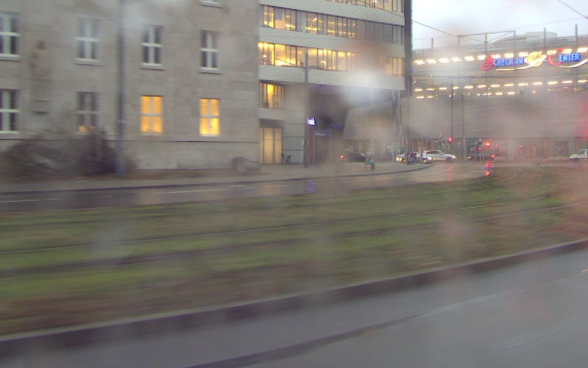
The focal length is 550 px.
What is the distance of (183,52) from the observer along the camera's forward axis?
28357mm

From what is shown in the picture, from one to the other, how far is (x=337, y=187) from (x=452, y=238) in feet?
33.9

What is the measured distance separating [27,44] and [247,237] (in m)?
21.4

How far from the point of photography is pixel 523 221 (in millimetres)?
10240

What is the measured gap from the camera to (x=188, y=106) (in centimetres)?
2874

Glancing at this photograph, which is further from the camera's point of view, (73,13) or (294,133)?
(294,133)

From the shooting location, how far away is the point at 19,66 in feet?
80.2

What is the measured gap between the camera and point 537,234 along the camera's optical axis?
30.0ft

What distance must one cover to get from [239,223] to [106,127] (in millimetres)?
19364

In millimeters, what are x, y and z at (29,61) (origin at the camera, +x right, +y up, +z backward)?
(-12399, 5488, -24406)

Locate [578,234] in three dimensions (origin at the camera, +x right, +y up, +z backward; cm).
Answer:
(442, -74, -920)

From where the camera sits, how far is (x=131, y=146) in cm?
2720

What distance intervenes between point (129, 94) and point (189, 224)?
19.8m

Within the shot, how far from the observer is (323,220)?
9981 mm

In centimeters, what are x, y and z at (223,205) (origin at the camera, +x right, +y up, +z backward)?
(-159, -47, -1222)

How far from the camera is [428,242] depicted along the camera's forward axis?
7921mm

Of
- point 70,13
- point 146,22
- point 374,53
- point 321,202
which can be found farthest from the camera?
point 374,53

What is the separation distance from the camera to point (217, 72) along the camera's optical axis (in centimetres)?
2951

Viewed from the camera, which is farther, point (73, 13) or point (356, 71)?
point (356, 71)

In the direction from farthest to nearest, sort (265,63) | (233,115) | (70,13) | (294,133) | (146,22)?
(294,133) > (265,63) > (233,115) > (146,22) > (70,13)

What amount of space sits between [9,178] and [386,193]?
13.9 m

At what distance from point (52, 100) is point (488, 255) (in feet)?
75.8
